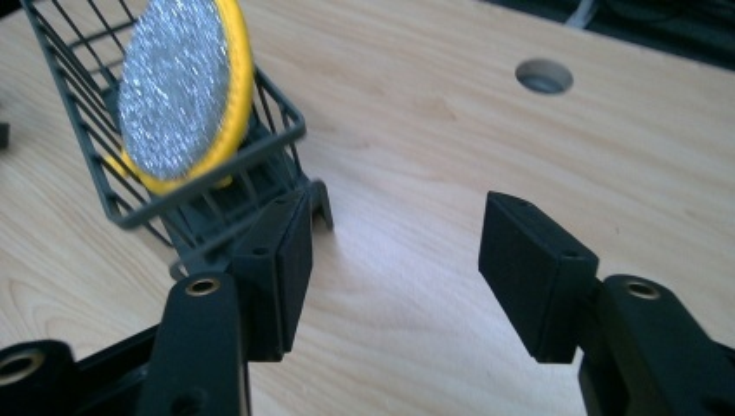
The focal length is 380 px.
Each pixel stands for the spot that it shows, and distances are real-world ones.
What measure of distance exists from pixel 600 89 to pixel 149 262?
384 mm

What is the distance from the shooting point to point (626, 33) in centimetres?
142.8

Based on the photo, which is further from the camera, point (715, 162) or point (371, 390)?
point (715, 162)

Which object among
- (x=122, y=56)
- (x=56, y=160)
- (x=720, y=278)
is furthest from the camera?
(x=122, y=56)

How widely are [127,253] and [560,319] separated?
27.3 cm

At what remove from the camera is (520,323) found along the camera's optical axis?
0.09 m

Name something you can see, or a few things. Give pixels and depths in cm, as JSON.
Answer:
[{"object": "disc", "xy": [177, 85], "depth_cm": 19.3}]

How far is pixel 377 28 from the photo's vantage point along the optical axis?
0.39 m

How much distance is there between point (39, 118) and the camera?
33.4 cm

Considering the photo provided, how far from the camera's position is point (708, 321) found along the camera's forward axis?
8.64 inches

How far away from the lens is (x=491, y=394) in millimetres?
203

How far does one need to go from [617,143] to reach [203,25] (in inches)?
11.83

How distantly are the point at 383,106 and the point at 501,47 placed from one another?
0.454 ft

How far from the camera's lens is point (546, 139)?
29.7 centimetres

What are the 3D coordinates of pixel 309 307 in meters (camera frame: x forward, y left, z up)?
(0.233, 0.035, -0.062)

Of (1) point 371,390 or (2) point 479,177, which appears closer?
(1) point 371,390

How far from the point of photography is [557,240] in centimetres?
7.9

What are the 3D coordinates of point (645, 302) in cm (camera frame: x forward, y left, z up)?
(6.5, -4.8, -1.6)
